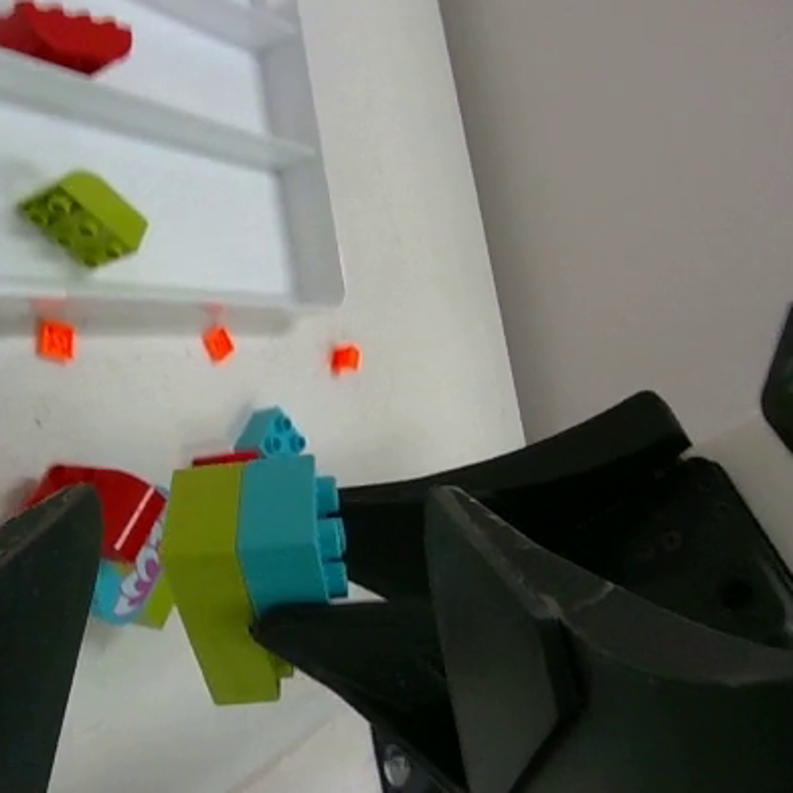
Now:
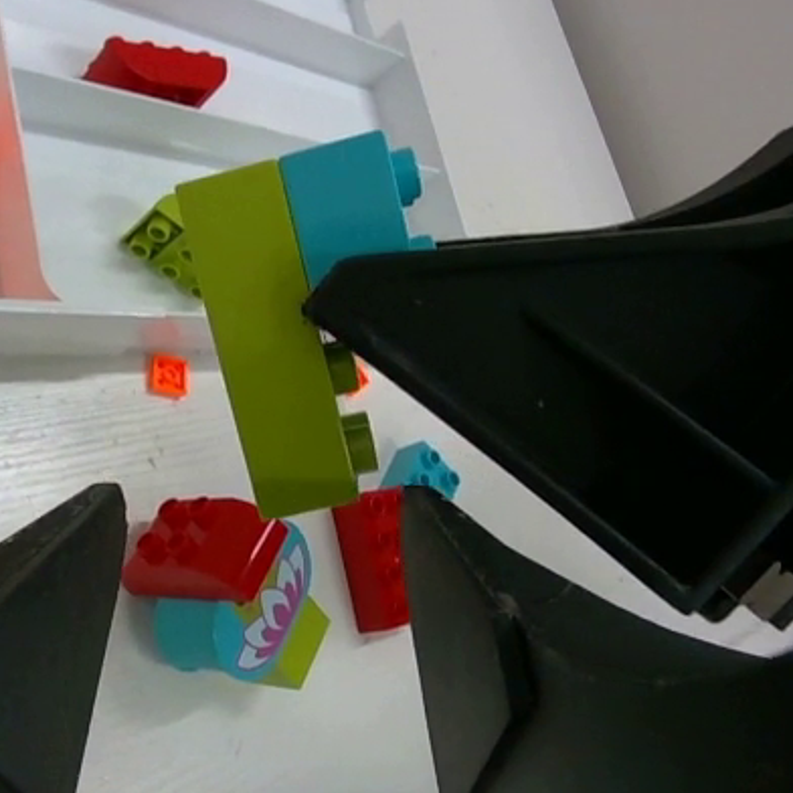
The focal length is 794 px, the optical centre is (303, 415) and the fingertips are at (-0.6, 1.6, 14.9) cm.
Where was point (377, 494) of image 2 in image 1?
[236, 456]
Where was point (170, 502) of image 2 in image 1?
[59, 467]
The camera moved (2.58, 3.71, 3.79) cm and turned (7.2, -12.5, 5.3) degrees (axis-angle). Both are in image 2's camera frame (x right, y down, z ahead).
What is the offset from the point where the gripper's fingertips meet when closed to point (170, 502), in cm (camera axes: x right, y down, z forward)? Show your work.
Same point in image 1: (59, 467)
Lens distortion: small
Corrected for the turn = (59, 467) rotated by (-7.2, 12.5, -5.3) degrees = (247, 579)
Shift in x = 247 - 170 = 77 px
Pixels from centre = 247 - 303 = -56 px
Depth = (focal length * move right - pixels from centre * move ahead) / shift = (794 * 2.58 - (-56) * 3.79) / 77 = (2048.52 - (-212.24)) / 77 = 2260.76 / 77 = 29.4 cm
Right of the camera = (x - centre x) * depth / focal length = (170 - 303) * 29.4 / 794 = -4.9 cm
Down from the camera = (y - centre y) * depth / focal length = (502 - 415) * 29.4 / 794 = 3.2 cm
From the fingertips = (right, down, depth) - fingertips = (-4.9, 3.2, 29.4) - (-0.6, 1.6, 14.9) = (-4.3, 1.6, 14.5) cm
Would the fingertips close on that exact spot? no
